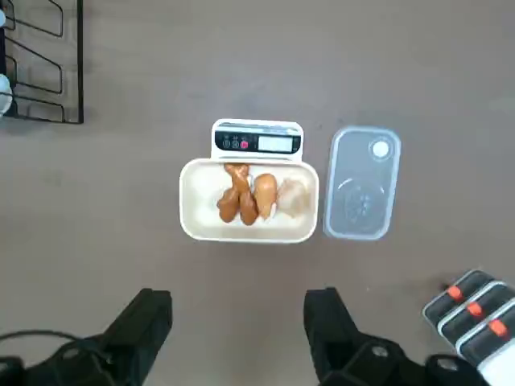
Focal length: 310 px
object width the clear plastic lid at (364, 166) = 117 millimetres
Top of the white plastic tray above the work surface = 89 millimetres
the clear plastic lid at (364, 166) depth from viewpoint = 526 millimetres
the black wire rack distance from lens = 499 millimetres
